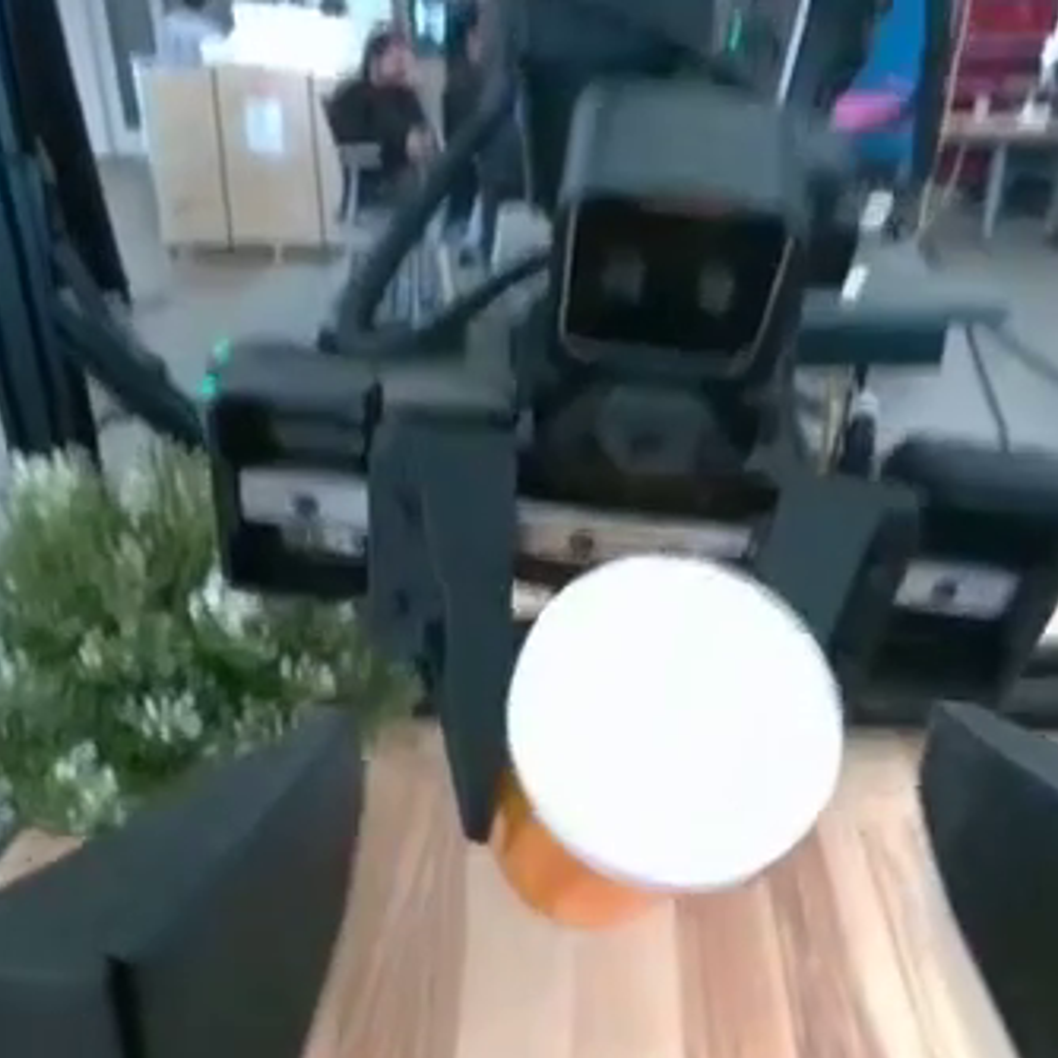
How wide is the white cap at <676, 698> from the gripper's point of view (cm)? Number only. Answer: 4.5
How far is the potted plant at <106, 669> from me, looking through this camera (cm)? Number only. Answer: 33.1
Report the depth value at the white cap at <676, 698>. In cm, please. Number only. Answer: 13.7
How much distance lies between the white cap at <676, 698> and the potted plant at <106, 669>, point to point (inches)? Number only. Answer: 10.0
